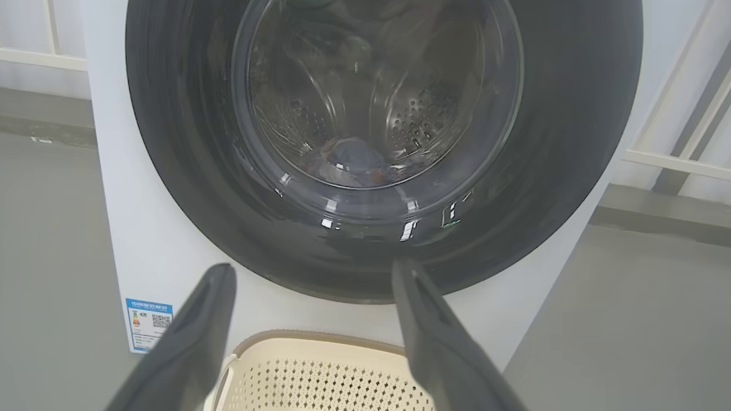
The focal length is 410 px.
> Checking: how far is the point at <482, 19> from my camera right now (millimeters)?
~376 millimeters.
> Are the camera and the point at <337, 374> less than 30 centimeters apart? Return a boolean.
False
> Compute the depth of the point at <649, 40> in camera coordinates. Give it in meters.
~0.407 meters.
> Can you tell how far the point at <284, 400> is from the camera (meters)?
~0.556 meters.
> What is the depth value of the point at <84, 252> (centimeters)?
~72.2 centimeters.
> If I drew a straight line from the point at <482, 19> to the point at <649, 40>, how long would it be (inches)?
~6.7 inches.
